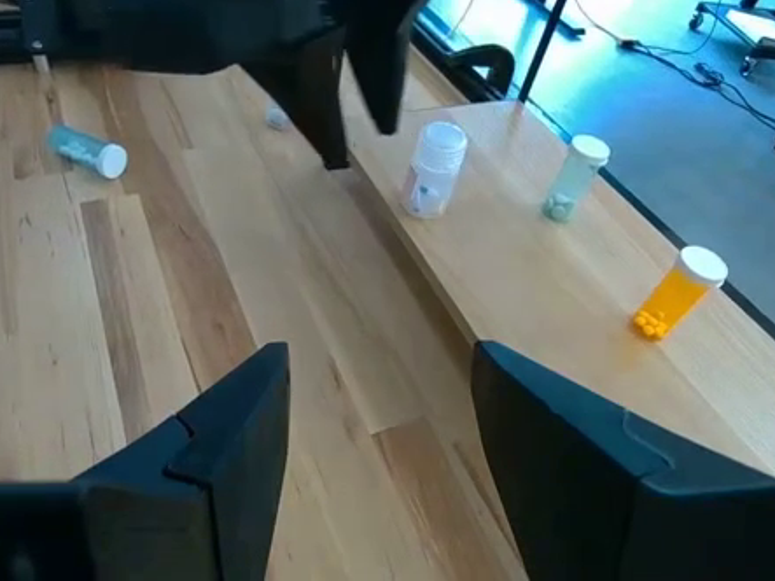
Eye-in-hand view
Which way should the end effector shift to line up with the orange bottle located at (677, 294), left or right? Answer in a sentence. -> Pretty sure it's right.
How big is the gap between the gripper tips and the teal-green bottle located at (572, 179)? Answer in a sentence. -> I'd put it at 0.343 meters.
How far ahead of the fingertips is the orange bottle located at (677, 294), measured along the gripper's pointing direction? Answer in a sentence. -> That'd be 0.207 meters.
How far is the whitish bottle located at (432, 172) from the end of the gripper fingers? Tell me briefly. -> approx 0.290 meters
